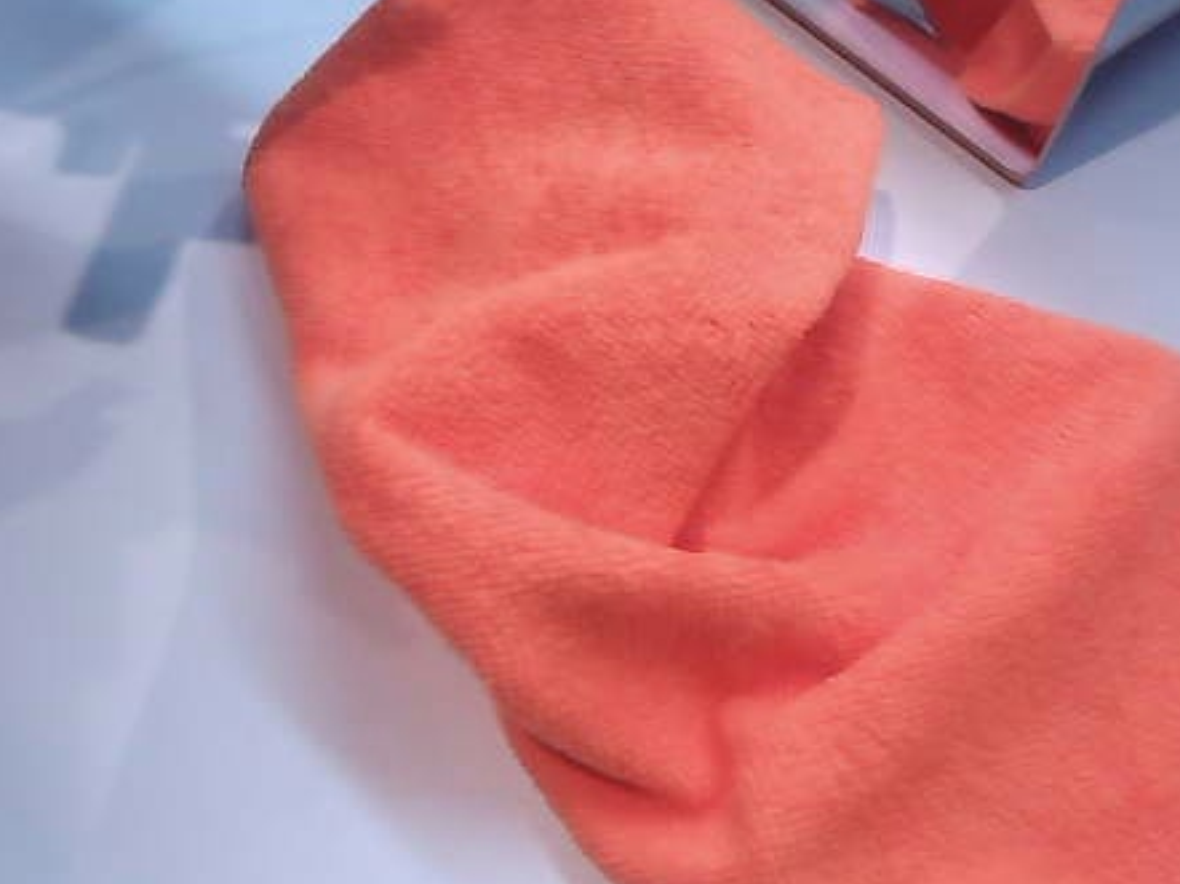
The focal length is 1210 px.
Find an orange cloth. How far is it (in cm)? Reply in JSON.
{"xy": [949, 650], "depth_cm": 20.7}
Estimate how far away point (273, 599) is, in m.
0.247
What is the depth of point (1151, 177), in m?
0.289
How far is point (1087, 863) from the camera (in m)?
0.214
